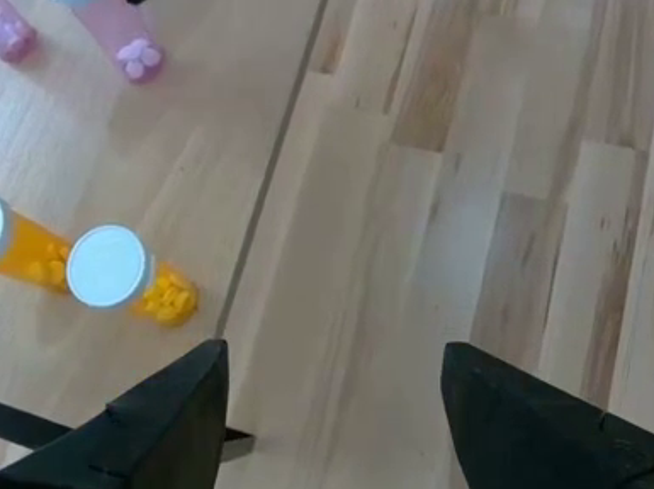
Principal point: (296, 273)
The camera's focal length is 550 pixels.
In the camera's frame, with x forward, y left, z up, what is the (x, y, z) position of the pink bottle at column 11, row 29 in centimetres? 25.9, 13.6, 11.6
